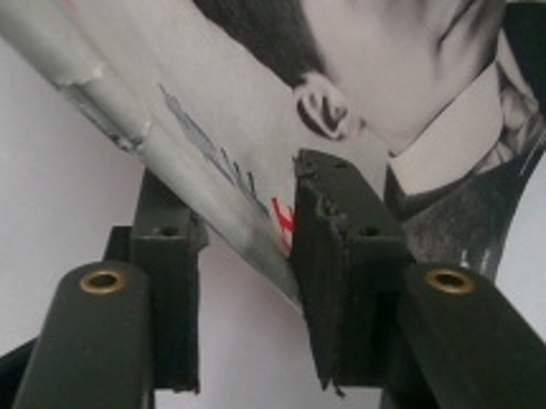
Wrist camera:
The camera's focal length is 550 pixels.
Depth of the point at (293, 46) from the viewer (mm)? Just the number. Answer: 143
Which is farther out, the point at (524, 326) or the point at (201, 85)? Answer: point at (201, 85)
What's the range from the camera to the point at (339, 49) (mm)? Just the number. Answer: 153
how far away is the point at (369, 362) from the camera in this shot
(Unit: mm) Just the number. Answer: 89
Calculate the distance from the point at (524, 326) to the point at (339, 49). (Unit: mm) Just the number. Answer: 101
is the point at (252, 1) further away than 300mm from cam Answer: No.
